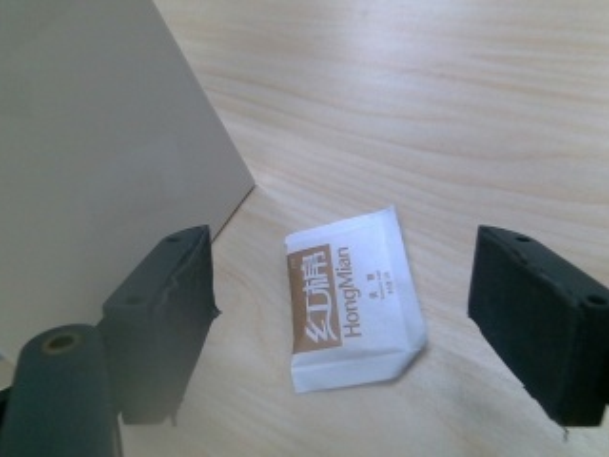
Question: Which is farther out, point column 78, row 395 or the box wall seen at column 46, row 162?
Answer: box wall seen at column 46, row 162

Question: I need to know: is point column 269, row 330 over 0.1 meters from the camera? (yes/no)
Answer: yes

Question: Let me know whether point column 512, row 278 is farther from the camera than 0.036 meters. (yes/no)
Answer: yes

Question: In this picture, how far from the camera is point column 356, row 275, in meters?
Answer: 0.165

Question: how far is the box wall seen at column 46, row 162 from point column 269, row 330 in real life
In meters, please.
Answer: 0.097

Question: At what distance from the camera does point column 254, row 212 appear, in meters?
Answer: 0.200

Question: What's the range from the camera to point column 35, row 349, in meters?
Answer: 0.062

